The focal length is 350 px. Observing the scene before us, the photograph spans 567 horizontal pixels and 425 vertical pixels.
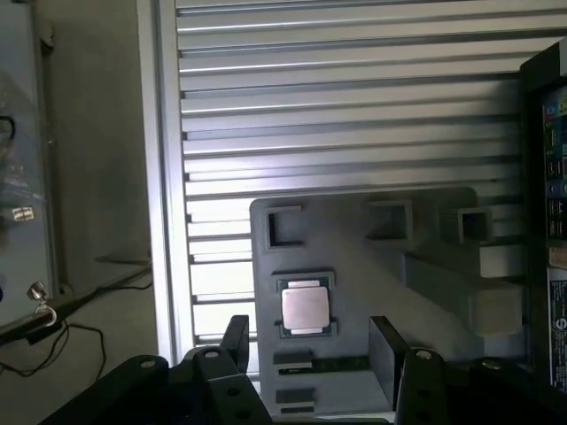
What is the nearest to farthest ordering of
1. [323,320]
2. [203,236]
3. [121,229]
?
[323,320] → [203,236] → [121,229]

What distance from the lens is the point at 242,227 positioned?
1.086 ft

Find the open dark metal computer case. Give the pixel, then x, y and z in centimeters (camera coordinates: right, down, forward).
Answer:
(532, 221), at (23.0, 0.5, 31.9)

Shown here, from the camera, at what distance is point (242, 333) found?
0.406 feet

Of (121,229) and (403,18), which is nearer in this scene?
(403,18)

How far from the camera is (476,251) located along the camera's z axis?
1.064 ft

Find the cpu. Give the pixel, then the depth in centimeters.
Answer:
(306, 307), 31.0 centimeters

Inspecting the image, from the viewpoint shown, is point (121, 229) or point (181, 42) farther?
point (121, 229)

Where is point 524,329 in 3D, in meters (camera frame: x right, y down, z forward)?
(0.231, 0.109, 0.331)

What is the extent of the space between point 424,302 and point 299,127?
7.98 inches

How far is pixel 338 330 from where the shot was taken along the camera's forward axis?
0.33 metres

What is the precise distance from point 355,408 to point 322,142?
254mm

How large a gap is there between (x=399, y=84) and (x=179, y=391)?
0.32 m

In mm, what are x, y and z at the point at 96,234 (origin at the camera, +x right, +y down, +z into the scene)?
(-613, 58, 1136)

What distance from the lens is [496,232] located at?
33.1 centimetres

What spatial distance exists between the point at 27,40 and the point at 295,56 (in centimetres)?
109.2

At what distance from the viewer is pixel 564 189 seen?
289 millimetres

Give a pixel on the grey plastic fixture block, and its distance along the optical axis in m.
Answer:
(354, 266), 0.325 m

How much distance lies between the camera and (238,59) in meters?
0.33

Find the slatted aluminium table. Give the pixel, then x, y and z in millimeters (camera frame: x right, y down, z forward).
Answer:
(354,89), at (68, -120, 328)

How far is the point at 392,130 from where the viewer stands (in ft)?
1.08
